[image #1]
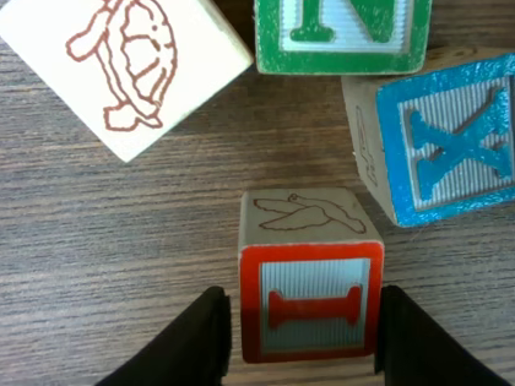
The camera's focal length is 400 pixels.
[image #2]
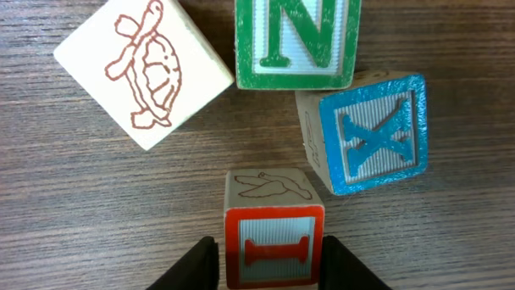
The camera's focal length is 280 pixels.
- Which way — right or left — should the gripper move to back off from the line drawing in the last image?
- right
